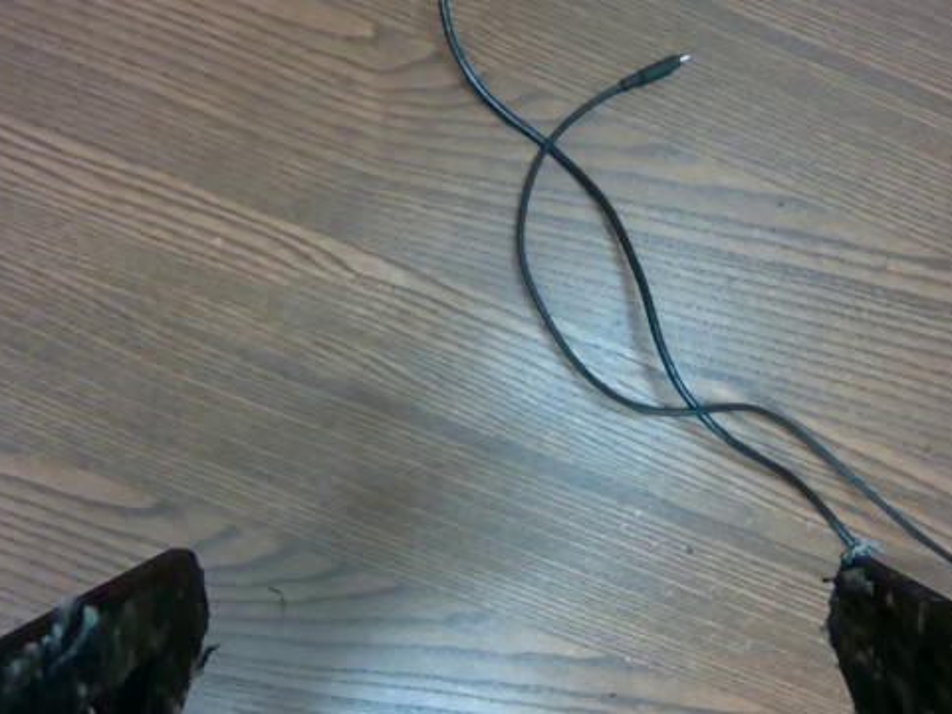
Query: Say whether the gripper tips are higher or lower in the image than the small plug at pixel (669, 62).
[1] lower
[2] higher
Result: [1] lower
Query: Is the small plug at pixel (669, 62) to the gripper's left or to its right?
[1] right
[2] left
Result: [1] right
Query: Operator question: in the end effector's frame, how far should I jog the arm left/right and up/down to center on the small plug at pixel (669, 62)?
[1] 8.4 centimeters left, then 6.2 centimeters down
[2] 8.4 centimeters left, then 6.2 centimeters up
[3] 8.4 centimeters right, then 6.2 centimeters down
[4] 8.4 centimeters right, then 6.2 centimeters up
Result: [4] 8.4 centimeters right, then 6.2 centimeters up
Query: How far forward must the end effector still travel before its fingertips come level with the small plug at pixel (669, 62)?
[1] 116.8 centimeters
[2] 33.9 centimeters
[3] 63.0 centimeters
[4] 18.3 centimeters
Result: [2] 33.9 centimeters
